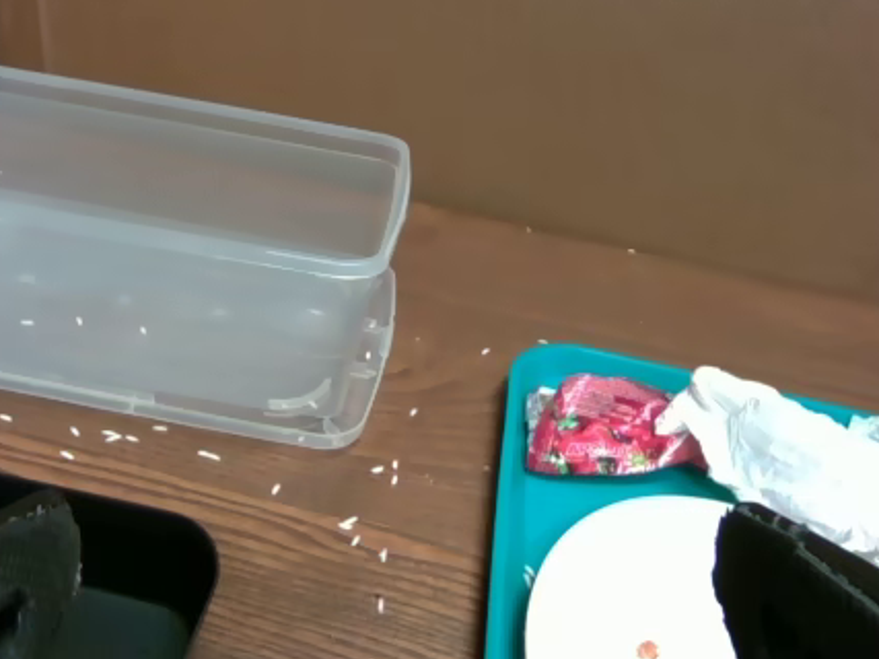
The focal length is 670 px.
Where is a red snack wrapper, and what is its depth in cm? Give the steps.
Pixel: (595, 437)
Endpoints: (614, 377), (614, 474)
Size in pixels = 474 - 377 = 97 px
Physical size ≈ 5.2 cm
Depth = focal length · physical size / size in pixels = 670 · 5.2 / 97 = 35.9 cm
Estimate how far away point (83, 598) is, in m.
0.242
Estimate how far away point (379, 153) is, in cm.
42.2
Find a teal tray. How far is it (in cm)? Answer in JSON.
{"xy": [546, 503], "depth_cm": 32.3}
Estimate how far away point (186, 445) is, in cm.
32.2
